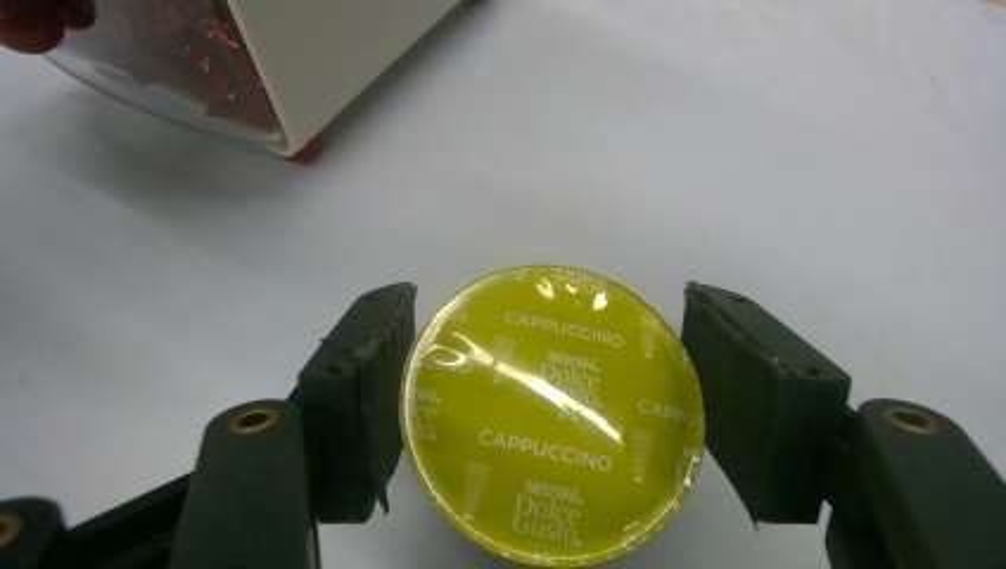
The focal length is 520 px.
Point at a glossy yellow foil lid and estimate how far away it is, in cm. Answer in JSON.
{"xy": [554, 427], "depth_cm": 8.2}
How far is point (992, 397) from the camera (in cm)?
14.1
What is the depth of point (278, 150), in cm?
16.4
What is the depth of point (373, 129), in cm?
19.4
